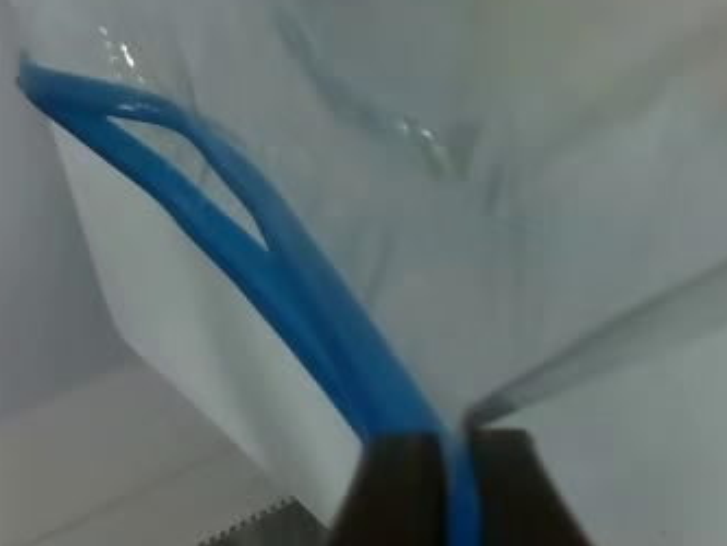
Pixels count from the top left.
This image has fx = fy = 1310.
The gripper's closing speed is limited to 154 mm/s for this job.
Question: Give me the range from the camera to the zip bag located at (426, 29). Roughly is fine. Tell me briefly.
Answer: Estimated at 12 inches.

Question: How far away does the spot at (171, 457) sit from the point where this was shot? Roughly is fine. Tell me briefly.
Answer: Approximately 46 inches.

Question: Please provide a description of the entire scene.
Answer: A clear, wrinkled plastic sheet or bag with a glossy blue strip along its edge extends across the view, with the dark tips of a gripper at the bottom of the frame. Pale white and grey surfaces are visible behind and beside it. The image is somewhat blurred, and small bright reflections appear on the plastic.

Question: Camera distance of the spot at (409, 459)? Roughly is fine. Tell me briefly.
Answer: 4 inches from the camera.

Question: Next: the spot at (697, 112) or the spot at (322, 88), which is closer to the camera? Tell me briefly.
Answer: Pretty sure it's the spot at (697, 112).

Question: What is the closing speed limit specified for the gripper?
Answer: The specified closing speed limit is 154 mm/s.

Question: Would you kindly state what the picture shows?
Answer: The picture shows a close view of transparent plastic with a bright blue edge, located at the dark tips of a gripper against a pale background.

